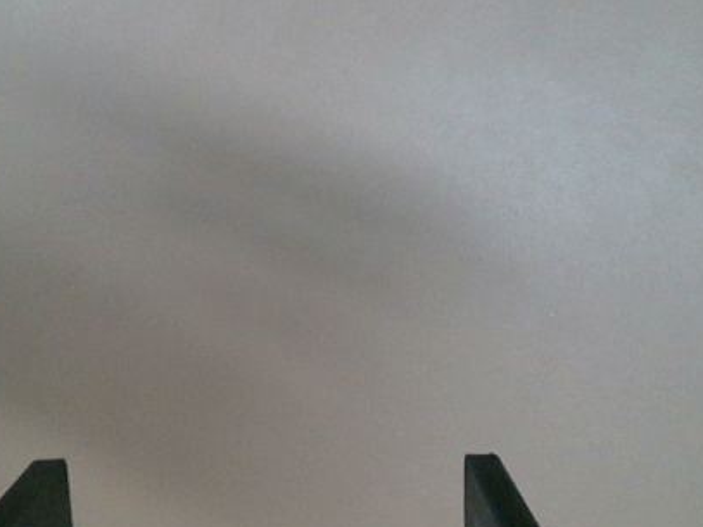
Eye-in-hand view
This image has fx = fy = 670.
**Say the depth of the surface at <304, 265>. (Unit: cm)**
52.8cm

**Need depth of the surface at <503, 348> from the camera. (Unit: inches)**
20.5in

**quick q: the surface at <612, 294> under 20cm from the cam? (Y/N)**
N

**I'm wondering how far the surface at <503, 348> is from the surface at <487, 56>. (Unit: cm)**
21.9cm

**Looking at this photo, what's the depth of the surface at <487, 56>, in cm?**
48.7cm

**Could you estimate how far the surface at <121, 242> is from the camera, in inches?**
21.3in

